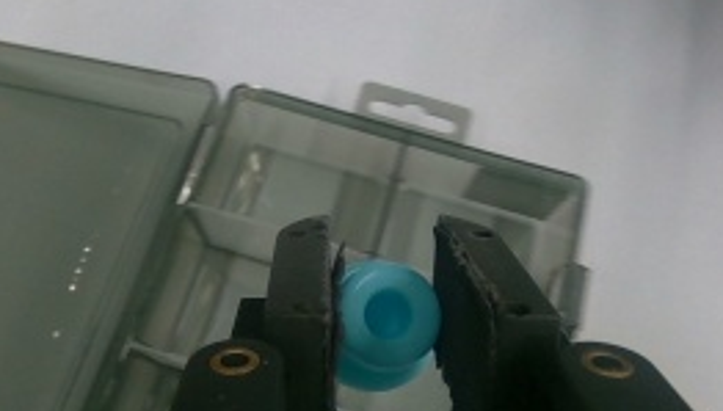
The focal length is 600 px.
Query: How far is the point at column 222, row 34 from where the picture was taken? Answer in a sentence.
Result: Along the camera's viewing axis, the point at column 222, row 34 is 27.7 centimeters out.
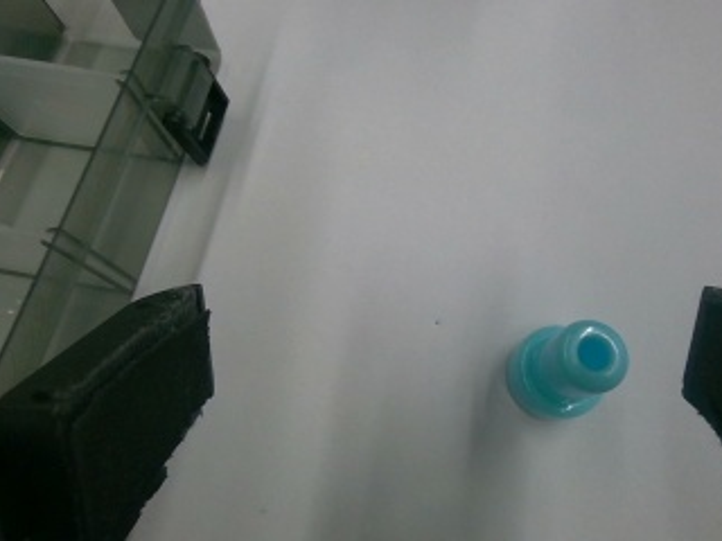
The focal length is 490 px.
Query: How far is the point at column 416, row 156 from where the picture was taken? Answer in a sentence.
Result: Along the camera's viewing axis, the point at column 416, row 156 is 17.6 centimeters out.
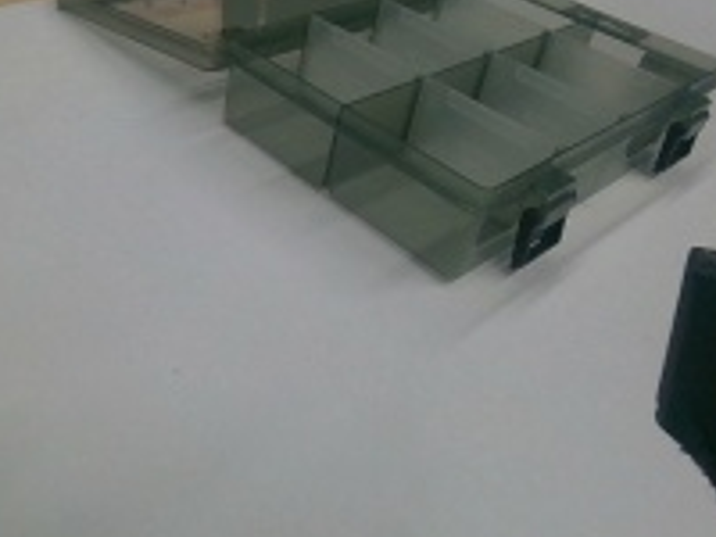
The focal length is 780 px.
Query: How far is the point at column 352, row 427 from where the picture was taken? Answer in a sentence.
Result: Along the camera's viewing axis, the point at column 352, row 427 is 23.2 centimeters out.
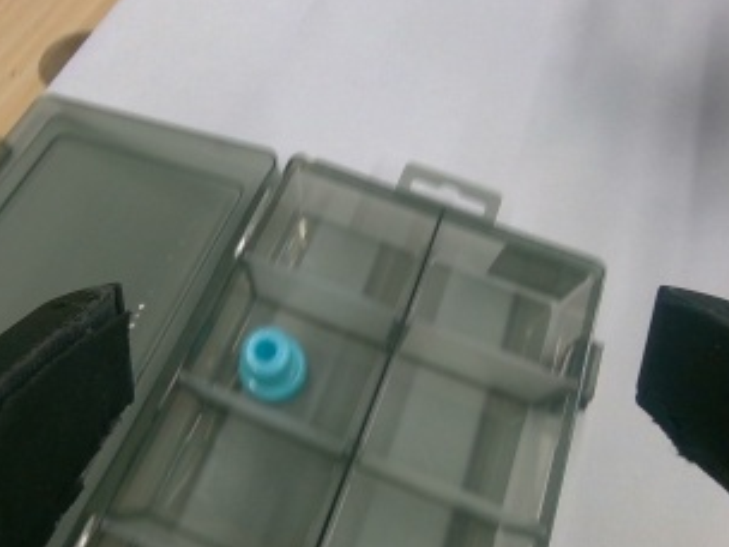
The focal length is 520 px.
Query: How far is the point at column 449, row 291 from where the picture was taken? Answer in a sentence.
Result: Along the camera's viewing axis, the point at column 449, row 291 is 23.6 centimeters out.
